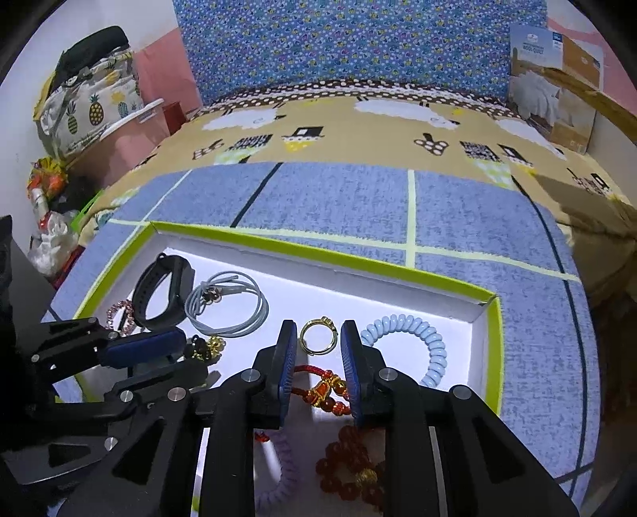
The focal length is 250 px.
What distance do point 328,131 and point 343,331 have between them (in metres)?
0.548

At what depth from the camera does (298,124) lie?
590 mm

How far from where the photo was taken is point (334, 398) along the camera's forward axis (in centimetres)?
11.4

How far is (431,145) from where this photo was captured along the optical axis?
17.50 inches

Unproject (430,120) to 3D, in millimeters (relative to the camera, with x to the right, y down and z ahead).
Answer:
(335, -434, 572)

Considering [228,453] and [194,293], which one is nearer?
[228,453]

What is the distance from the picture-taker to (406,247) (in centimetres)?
17.5

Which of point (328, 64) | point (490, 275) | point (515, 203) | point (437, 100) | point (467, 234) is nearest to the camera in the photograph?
point (490, 275)

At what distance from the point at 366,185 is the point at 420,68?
1.114m

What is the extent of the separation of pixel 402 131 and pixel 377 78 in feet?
2.277

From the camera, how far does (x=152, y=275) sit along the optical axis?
17.1cm

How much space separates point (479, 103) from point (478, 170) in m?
0.821

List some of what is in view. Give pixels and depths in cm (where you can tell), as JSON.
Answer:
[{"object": "blue mat", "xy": [358, 199], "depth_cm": 21.6}, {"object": "gold ring", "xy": [319, 336]}]

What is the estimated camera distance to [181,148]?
0.613 metres

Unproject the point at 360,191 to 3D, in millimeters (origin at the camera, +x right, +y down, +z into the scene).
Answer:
(42, -71, 222)

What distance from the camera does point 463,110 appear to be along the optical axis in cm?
67.0

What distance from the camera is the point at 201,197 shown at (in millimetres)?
262

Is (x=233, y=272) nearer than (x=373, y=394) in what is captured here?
No
